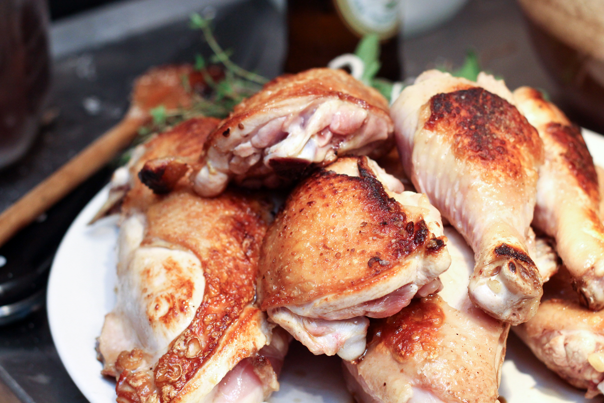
From the viewpoint of this photo, the pale raw-looking chicken meat located at 477,179 is 12.4 inches away.
Between the pale raw-looking chicken meat located at 477,179 and the fresh thyme sprig located at 218,87, the distance is 8.4 inches.
Measured from the camera, the green herb leaf located at 369,56 is 18.2 inches away.
Comparing point 335,320 and the fresh thyme sprig located at 218,87, the more distant object is the fresh thyme sprig located at 218,87.
The distance from the camera to point 20,98 exceeds that to point 322,202 by 8.8 inches.
The estimated depth of point 550,332 from the camera is 12.5 inches.
The straight-line distance between point 322,202 and the green herb leaf located at 369,56 is 6.9 inches.
